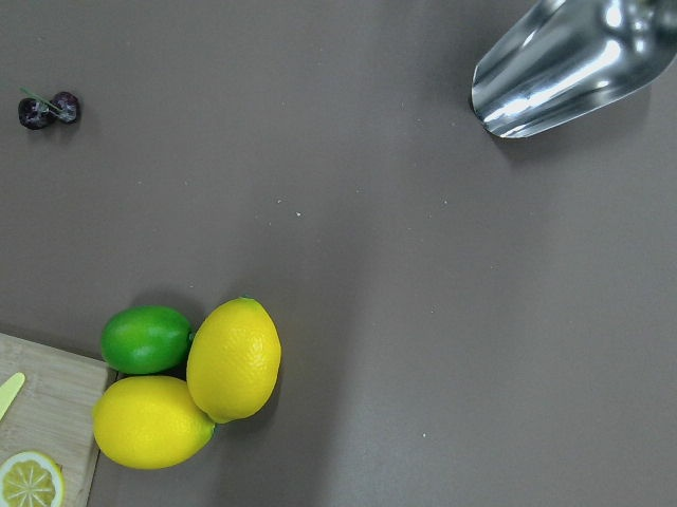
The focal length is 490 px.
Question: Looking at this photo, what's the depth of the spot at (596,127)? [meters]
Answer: approximately 0.376 meters

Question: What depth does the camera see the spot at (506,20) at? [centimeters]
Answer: approximately 39.1 centimeters

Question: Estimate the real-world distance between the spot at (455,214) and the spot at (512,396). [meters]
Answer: approximately 0.146 meters

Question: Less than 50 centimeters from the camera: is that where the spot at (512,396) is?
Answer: yes

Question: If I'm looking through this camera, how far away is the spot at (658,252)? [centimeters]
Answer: approximately 36.6 centimeters

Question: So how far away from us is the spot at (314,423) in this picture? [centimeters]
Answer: approximately 38.9 centimeters

